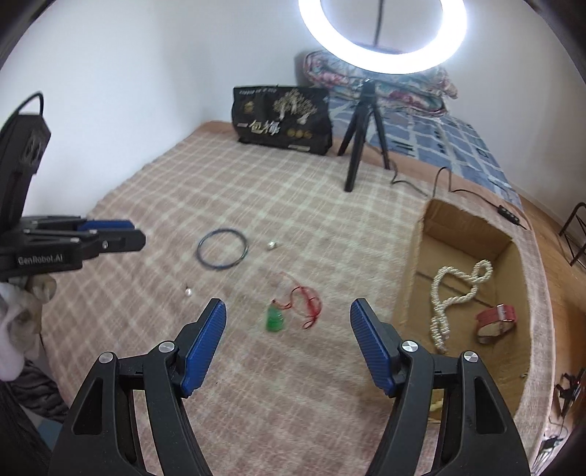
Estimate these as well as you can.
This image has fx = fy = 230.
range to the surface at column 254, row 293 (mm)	245
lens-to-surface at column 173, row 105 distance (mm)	471
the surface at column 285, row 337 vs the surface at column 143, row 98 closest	surface at column 285, row 337
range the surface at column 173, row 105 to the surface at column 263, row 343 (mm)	613
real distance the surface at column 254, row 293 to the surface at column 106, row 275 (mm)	242
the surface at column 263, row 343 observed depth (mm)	207
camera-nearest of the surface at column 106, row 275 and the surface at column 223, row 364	surface at column 223, row 364
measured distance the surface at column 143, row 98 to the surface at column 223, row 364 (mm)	587
